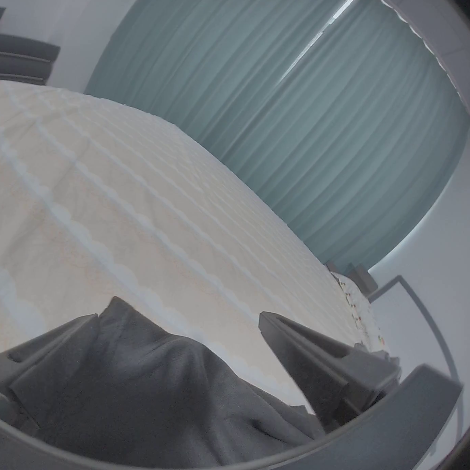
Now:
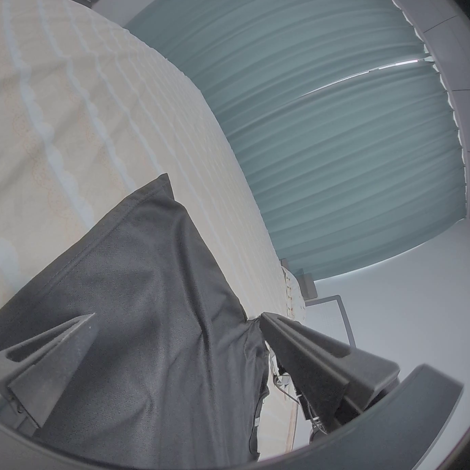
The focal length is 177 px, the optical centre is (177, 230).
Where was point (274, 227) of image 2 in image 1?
[307, 233]
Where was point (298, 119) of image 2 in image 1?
[284, 111]
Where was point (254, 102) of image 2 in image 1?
[234, 113]
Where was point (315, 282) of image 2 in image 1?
[369, 271]
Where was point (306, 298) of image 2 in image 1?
[368, 294]
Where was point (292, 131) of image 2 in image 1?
[283, 127]
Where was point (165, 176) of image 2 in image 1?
[129, 295]
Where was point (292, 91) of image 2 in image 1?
[265, 86]
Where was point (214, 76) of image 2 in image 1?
[184, 105]
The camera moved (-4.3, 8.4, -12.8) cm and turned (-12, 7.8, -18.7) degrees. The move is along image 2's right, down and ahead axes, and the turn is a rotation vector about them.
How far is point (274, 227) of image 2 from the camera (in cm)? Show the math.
In image 1: (307, 233)
Lens distortion: too large to triangulate
Estimated depth ≈ 150.4 cm
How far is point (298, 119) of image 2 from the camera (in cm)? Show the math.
In image 1: (284, 111)
Lens distortion: too large to triangulate
Estimated depth ≈ 106.2 cm
